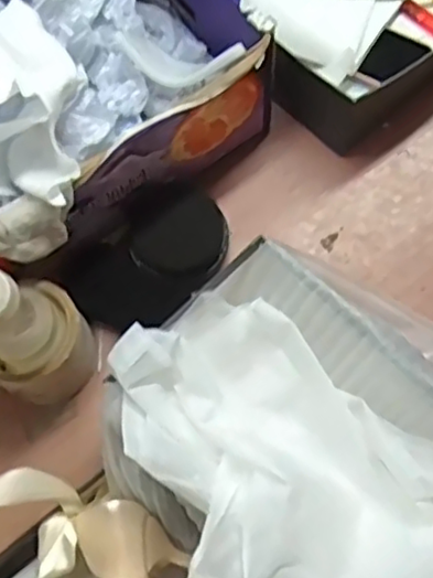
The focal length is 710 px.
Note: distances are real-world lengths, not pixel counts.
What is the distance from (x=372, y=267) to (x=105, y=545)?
1.096 feet

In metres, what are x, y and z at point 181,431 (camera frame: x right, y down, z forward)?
(-0.026, 0.107, 0.545)

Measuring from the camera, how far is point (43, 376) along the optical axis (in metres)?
0.577

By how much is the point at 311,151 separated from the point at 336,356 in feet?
0.783

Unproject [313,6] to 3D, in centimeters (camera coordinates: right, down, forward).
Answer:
(10.1, -29.4, 71.3)

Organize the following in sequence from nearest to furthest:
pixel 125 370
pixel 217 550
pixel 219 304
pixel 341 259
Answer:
1. pixel 217 550
2. pixel 125 370
3. pixel 219 304
4. pixel 341 259

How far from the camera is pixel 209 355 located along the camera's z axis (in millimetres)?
593

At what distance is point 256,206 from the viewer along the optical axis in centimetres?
70.7

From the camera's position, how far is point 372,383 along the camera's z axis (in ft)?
1.896

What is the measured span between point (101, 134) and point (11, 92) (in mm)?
80

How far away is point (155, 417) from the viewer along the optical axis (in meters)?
0.535

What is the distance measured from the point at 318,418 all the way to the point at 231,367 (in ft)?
0.272

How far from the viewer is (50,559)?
548mm

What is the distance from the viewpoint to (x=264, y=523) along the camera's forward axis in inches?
19.23

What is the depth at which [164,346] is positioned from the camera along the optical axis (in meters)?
0.539

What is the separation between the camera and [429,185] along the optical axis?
697 millimetres

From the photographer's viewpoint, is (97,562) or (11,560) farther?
(11,560)

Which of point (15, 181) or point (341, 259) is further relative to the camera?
point (341, 259)

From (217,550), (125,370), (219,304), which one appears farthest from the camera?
(219,304)

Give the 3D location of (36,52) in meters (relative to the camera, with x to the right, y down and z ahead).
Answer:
(-0.148, -0.194, 0.578)

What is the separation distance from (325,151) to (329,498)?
0.341 m

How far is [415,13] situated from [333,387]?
43.6cm

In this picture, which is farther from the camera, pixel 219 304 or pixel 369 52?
pixel 369 52
